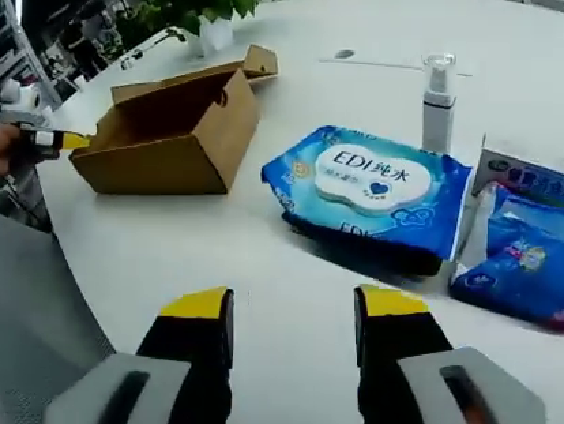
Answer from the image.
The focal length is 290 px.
the surface at x=248, y=194 depth value ... 33.6 cm
the surface at x=196, y=199-the surface at x=139, y=338 closer to camera ... the surface at x=139, y=338
camera depth of the surface at x=61, y=138 ... 35.5 cm
lens-to-surface at x=179, y=12 distance ... 58.6 cm
estimated depth of the surface at x=293, y=404 ... 18.6 cm
camera-to-surface at x=142, y=18 distance ... 60.9 cm
